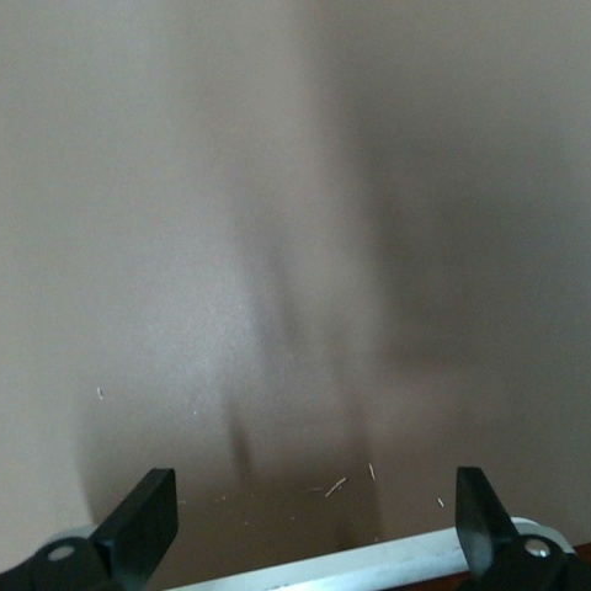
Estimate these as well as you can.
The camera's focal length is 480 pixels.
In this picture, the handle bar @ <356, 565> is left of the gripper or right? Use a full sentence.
The handle bar @ <356, 565> is positioned to the gripper's right.

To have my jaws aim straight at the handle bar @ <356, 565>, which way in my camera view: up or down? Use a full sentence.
For the fingers to point right at the handle bar @ <356, 565>, the wrist-cam view says move down.

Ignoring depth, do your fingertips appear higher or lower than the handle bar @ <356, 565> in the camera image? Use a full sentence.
The fingertips are higher in the camera image.

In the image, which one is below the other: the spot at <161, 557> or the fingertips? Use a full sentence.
In the image, the spot at <161, 557> is below the fingertips.

